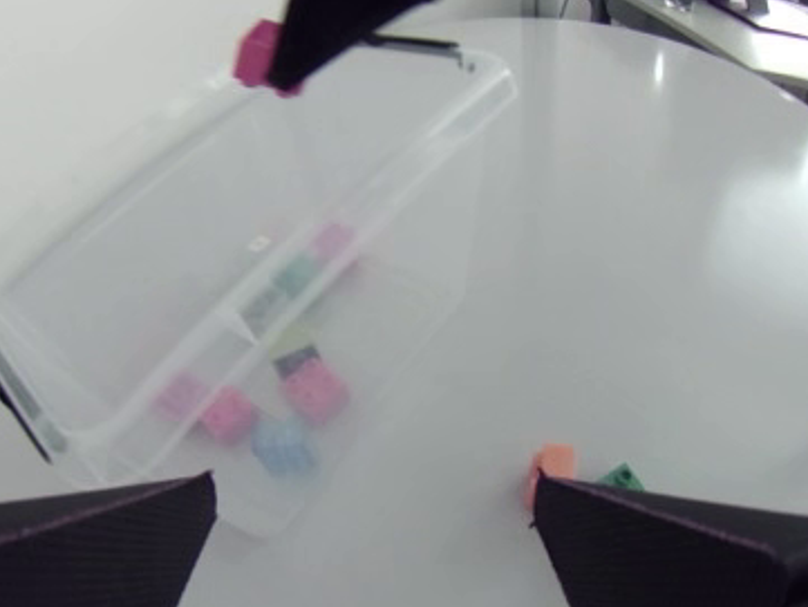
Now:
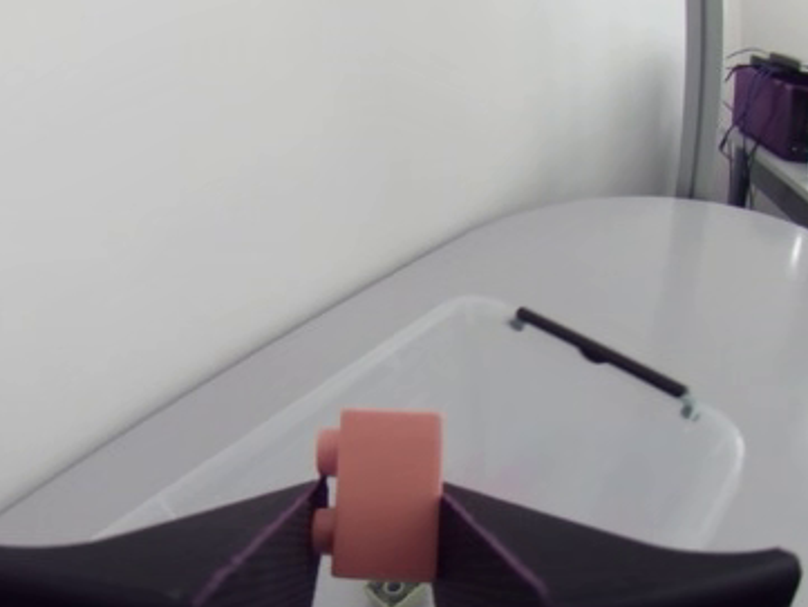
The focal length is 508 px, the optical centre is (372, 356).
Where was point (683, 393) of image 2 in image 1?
[453, 46]
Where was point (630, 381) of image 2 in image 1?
[412, 55]
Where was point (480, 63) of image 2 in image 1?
out of view
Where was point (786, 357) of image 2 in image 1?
[629, 118]
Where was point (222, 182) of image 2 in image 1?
[86, 35]
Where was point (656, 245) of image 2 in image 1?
[498, 50]
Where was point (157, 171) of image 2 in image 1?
[29, 34]
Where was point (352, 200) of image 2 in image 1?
[204, 39]
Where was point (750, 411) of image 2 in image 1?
[592, 153]
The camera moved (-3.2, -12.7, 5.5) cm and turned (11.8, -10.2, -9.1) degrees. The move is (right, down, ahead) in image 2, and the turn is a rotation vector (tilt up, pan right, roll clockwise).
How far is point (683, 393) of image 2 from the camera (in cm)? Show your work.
Same point in image 1: (453, 46)
Lens distortion: too large to triangulate
Depth ≈ 21.0 cm
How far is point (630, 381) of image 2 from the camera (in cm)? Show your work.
Same point in image 1: (412, 55)
Lens distortion: too large to triangulate
Depth ≈ 23.1 cm
